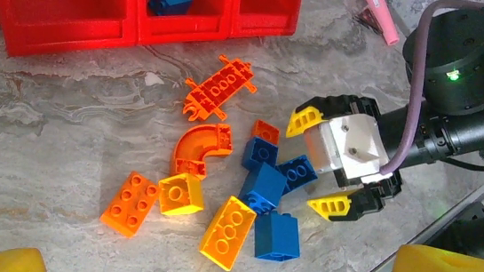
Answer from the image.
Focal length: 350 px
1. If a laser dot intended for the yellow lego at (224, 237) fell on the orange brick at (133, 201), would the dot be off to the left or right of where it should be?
Left
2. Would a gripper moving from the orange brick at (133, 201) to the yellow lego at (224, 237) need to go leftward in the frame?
No
